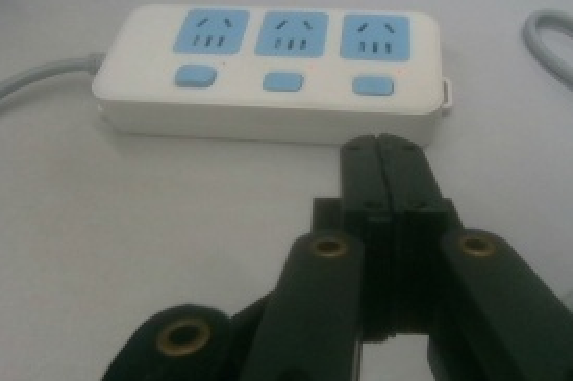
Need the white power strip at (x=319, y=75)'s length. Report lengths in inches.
Probably 6.5 in.
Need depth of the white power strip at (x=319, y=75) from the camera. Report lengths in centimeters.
Looks like 21.4 cm.
